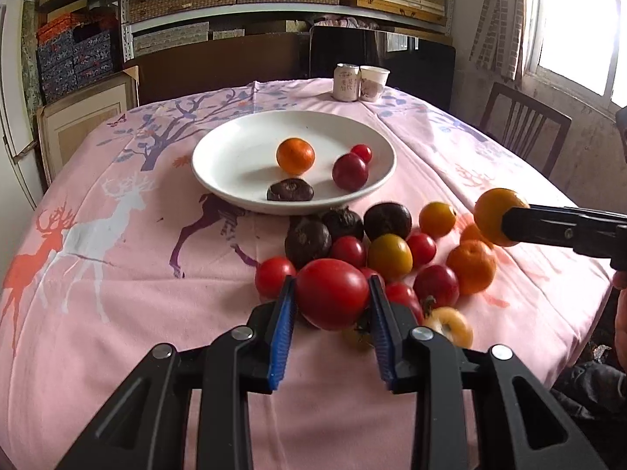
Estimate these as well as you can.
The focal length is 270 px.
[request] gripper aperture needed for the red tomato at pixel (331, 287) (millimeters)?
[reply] Approximately 30 millimeters.
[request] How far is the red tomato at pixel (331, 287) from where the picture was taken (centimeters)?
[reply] Approximately 10.3 centimeters.
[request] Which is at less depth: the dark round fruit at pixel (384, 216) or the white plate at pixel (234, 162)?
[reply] The dark round fruit.
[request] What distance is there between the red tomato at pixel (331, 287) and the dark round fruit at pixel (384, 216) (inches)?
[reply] Approximately 5.3 inches.
